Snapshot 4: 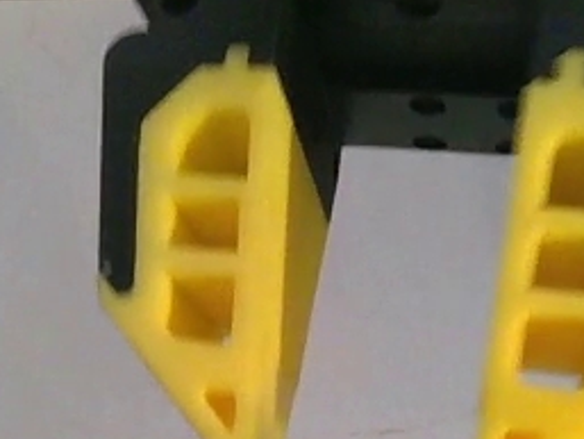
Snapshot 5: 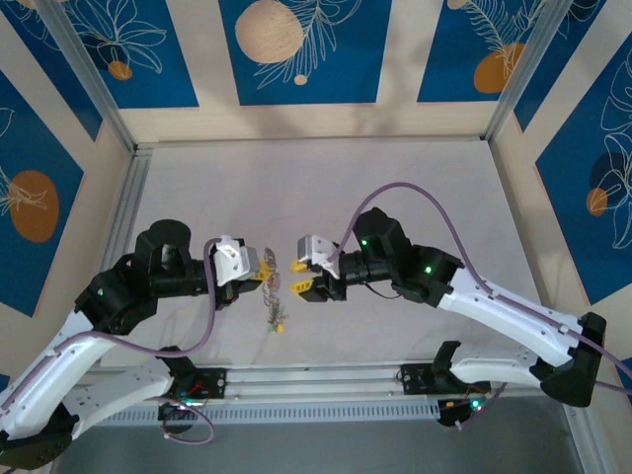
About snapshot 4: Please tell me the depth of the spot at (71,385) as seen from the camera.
52.4 cm.
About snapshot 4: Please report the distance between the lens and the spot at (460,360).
49.9 cm.
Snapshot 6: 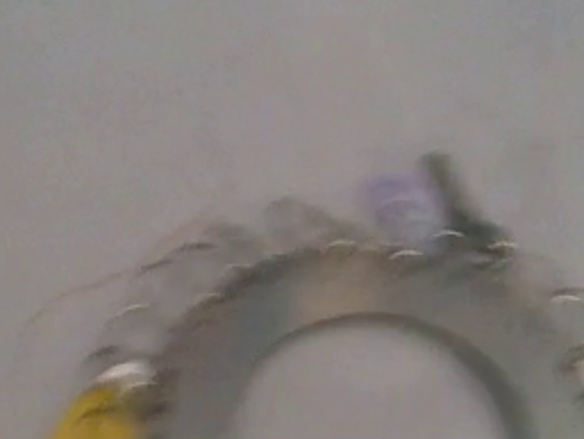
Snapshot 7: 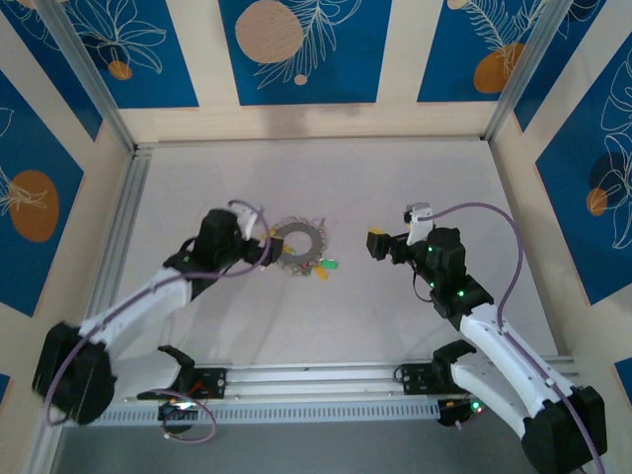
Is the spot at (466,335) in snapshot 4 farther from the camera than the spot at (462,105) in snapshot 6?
Yes.
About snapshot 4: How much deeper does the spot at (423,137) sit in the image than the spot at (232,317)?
4.0 cm.
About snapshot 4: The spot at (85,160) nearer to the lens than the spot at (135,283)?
No.
